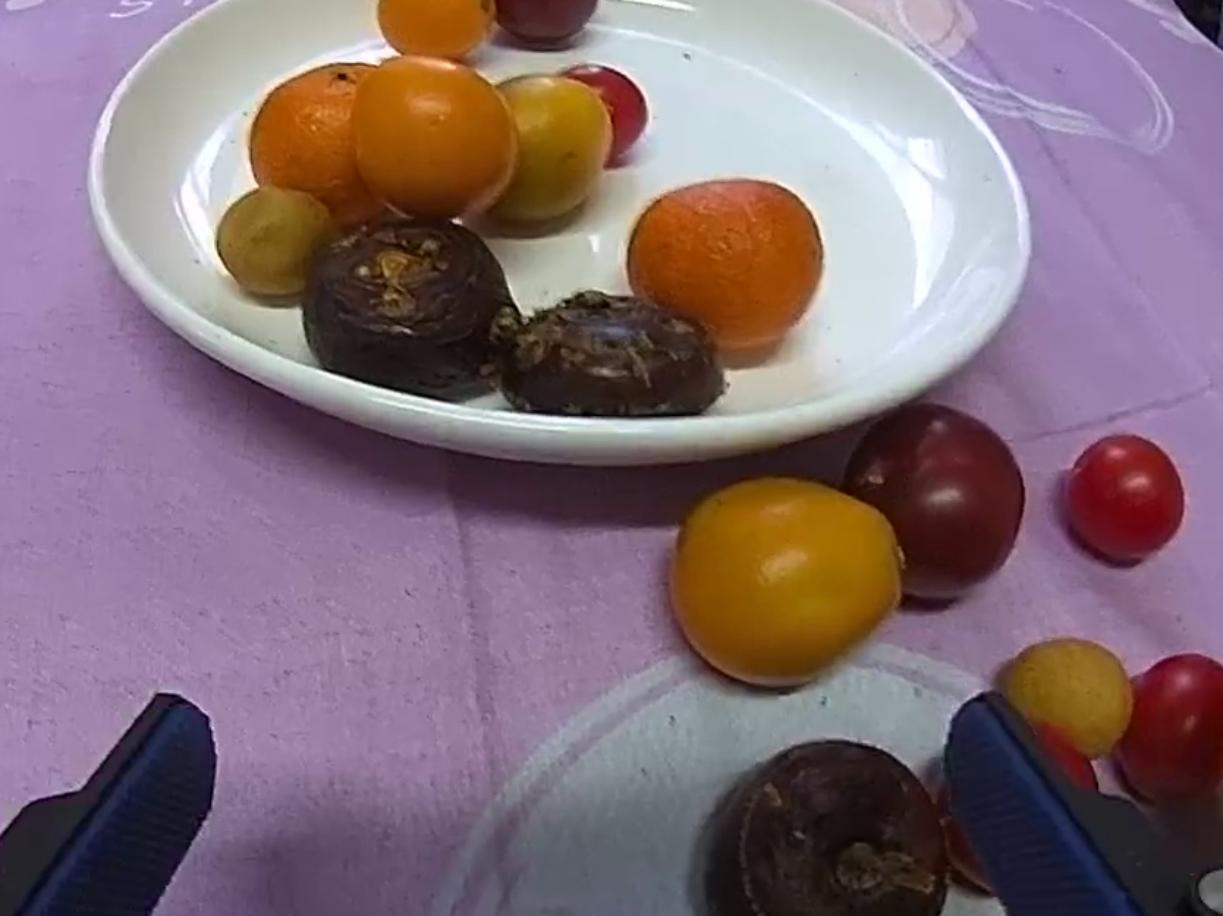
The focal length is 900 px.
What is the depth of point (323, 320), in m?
0.17
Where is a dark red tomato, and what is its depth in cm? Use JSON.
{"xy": [1124, 499], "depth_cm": 18.2}
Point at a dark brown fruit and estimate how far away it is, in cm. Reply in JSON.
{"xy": [823, 849], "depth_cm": 13.0}
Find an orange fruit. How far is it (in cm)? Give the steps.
Pixel: (725, 254)
Edge pixels: (653, 202), (809, 305)
Apparent span = √((809 - 653)² + (305 - 202)²) = 187 px
Physical span ≈ 4.1 cm
Depth = focal length × physical span / apparent span = 900 × 4.1 / 187 = 19.7 cm
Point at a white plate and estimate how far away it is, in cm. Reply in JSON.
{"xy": [766, 81], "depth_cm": 30.0}
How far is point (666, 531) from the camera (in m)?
0.19
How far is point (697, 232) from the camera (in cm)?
18.7
